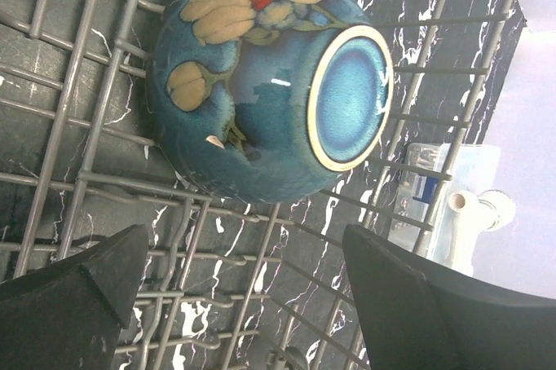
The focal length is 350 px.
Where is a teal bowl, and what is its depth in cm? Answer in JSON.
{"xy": [270, 94], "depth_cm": 13.2}
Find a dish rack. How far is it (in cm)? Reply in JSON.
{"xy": [66, 109], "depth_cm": 14.8}
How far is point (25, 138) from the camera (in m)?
0.143
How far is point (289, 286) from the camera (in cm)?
28.3
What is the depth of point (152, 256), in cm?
19.5
